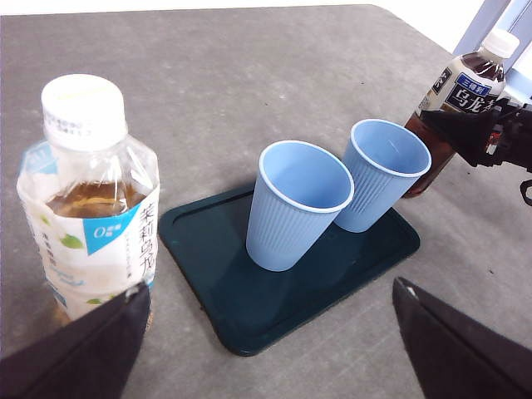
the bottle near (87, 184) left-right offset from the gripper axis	Left 8 cm.
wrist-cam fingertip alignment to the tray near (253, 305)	Left 2 cm, down 14 cm.
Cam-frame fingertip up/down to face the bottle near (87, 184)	Up.
